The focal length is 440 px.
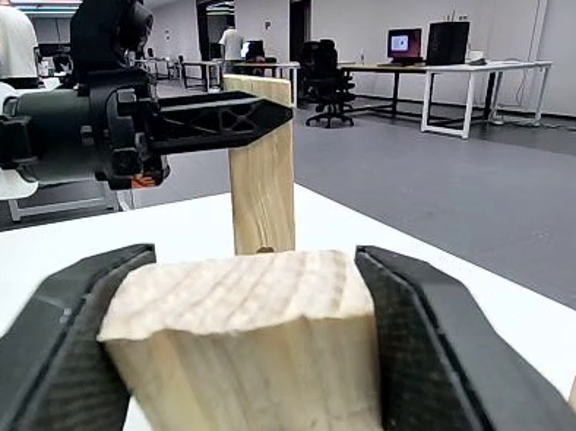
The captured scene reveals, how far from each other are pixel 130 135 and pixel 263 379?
17.5 cm

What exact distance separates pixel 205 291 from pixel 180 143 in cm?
16.3

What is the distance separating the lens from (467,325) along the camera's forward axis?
0.212 feet

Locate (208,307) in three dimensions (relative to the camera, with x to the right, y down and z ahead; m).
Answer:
(-0.014, 0.016, 0.075)

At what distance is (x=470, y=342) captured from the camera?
0.203ft

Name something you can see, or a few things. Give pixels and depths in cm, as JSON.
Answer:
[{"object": "stool leg", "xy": [260, 376], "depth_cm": 7.4}]

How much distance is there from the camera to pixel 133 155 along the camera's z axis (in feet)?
0.714

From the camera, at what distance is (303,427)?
3.14 inches

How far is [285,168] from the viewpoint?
249 mm

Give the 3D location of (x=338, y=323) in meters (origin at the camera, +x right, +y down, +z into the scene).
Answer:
(0.008, 0.018, 0.073)

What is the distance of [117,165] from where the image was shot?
0.221 metres

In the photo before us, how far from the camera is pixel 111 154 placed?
222 millimetres

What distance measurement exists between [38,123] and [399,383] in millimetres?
221

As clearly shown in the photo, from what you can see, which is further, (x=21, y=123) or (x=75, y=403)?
(x=21, y=123)

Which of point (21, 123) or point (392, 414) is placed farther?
point (21, 123)

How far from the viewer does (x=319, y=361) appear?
0.246 ft

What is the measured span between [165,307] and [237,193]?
179 millimetres
